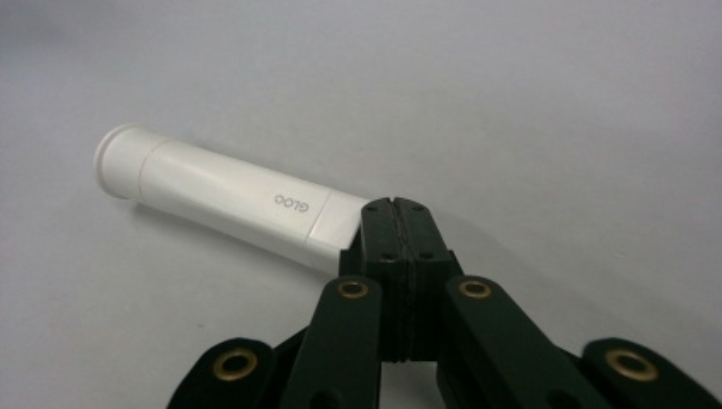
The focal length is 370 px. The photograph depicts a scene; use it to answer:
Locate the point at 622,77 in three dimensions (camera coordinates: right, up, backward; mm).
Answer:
(98, 47, -138)

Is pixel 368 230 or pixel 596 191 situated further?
pixel 596 191

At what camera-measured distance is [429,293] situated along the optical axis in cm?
7.4

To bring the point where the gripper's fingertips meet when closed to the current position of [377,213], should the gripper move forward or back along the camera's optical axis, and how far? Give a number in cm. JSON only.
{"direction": "back", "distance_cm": 2.2}

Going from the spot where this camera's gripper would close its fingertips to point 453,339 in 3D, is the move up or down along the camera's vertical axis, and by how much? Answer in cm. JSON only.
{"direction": "down", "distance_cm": 1.8}

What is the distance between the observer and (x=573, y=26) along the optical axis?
6.13 inches

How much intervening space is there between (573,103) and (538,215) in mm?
51

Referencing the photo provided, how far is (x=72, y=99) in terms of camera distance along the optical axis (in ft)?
0.564

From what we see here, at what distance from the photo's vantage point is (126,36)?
195 mm

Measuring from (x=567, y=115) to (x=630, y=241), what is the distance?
0.050 meters

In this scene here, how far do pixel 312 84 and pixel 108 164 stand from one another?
8.3cm

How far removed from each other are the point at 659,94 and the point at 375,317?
139 millimetres

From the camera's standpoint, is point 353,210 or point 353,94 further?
point 353,94

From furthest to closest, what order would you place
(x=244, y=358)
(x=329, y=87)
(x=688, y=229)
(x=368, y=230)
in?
(x=329, y=87) → (x=688, y=229) → (x=368, y=230) → (x=244, y=358)

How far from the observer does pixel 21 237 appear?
132 millimetres

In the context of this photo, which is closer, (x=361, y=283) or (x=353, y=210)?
(x=361, y=283)

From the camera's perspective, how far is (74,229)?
0.433 feet

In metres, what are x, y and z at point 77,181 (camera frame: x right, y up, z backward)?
(-0.111, 0.009, -0.144)

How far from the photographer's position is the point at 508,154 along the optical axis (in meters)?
0.126

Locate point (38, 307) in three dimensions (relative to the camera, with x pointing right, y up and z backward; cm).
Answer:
(-10.3, -3.3, -11.7)

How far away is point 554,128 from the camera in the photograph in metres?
0.129

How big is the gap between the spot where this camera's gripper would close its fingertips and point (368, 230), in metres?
0.030

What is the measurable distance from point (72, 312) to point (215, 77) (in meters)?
0.108

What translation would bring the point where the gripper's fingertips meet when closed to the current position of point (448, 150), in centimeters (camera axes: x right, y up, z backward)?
(2.2, 2.5, -1.8)

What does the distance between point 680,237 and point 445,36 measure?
0.115 m

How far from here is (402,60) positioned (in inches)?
6.21

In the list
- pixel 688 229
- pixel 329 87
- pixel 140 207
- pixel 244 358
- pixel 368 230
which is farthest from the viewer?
pixel 329 87
